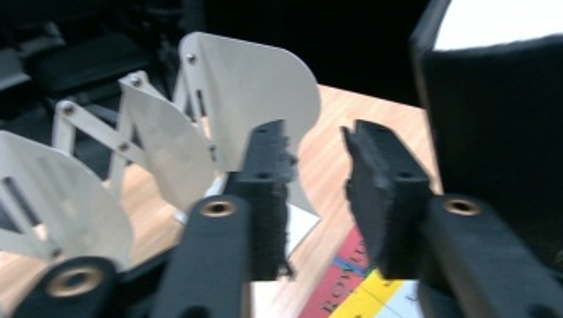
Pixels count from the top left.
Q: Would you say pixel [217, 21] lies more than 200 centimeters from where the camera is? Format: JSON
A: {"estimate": false}
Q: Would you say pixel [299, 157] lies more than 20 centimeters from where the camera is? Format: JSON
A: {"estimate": true}
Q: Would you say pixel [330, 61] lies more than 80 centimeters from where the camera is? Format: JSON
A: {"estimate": true}
